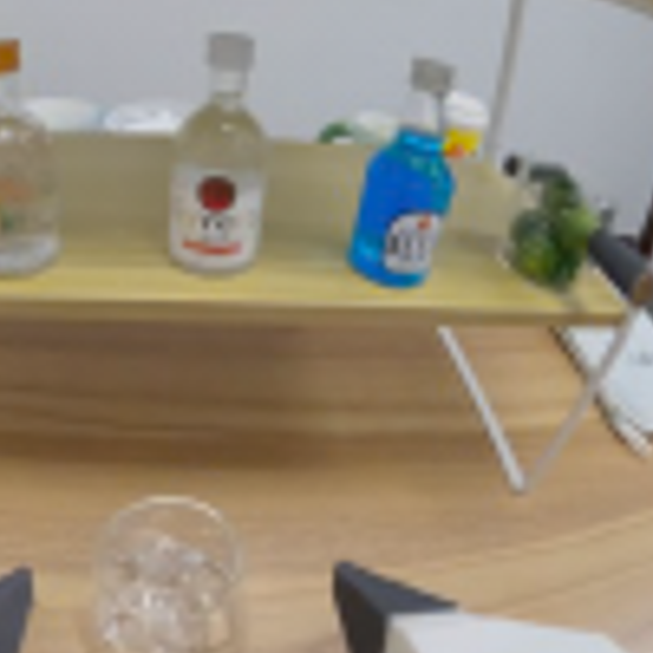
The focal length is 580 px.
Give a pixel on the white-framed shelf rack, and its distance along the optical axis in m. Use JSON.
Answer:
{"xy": [140, 264], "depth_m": 0.237}

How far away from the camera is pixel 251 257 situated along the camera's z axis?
0.802 feet

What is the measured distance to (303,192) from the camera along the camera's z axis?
12.80 inches

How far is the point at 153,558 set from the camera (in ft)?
0.830

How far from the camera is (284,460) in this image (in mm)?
373

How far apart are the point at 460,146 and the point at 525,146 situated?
75.68 inches

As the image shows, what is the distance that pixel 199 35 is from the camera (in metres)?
1.774

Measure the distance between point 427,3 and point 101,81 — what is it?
4.115 feet

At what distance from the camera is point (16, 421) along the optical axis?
0.341 meters

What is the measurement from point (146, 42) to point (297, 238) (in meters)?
1.828

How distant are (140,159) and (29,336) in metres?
0.186

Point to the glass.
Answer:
[159, 590]

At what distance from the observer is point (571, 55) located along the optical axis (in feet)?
7.029

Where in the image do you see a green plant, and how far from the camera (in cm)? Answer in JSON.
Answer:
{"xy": [558, 231], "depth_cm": 27.0}

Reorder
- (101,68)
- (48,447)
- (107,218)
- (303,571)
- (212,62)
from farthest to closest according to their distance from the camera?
(101,68)
(48,447)
(303,571)
(107,218)
(212,62)

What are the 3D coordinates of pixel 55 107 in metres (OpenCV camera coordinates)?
(-0.302, -0.257, 0.572)

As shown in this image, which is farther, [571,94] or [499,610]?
[571,94]

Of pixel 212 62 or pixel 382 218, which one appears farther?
pixel 382 218

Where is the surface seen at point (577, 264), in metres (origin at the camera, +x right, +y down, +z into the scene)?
(0.135, -0.030, 0.278)

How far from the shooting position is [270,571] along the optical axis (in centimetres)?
30.5
